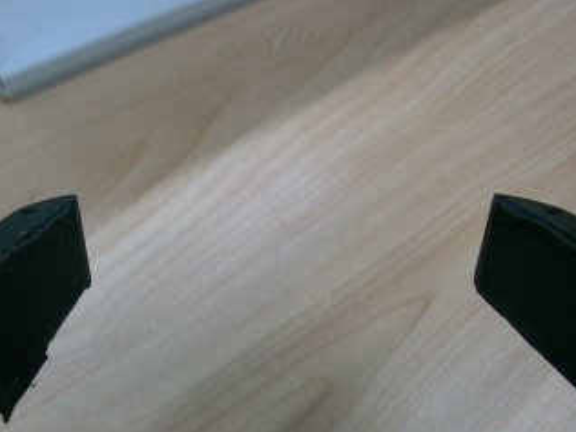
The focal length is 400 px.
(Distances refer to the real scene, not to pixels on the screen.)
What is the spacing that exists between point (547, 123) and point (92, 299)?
22.8 cm

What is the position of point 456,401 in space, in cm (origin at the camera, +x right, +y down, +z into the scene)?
(5.5, 6.1, 13.4)

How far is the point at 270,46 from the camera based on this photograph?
0.747 ft

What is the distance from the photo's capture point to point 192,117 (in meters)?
0.192

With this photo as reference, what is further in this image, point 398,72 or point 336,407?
point 398,72

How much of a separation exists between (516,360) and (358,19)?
8.08 inches

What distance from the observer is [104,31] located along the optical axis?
0.664 feet

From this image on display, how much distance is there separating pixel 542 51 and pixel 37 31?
0.285 m

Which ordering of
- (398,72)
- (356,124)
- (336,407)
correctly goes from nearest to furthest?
(336,407) → (356,124) → (398,72)

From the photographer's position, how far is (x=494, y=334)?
14.7cm

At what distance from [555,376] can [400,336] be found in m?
0.052

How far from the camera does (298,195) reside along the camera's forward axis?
0.568 ft

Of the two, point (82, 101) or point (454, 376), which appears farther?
point (82, 101)

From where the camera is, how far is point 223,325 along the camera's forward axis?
0.140 metres

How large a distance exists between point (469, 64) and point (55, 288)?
0.784ft

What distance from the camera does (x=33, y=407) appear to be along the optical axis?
0.120 m

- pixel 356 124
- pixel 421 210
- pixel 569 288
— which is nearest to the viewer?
pixel 569 288

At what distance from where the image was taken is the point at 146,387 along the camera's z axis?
0.127 meters

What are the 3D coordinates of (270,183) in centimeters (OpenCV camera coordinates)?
(-0.8, -1.5, 17.5)

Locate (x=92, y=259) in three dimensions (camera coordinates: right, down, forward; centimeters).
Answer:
(-7.7, 1.7, 14.8)

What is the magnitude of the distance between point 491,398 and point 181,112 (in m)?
0.174

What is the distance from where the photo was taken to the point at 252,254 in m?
0.156

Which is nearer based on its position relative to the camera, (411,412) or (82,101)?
(411,412)
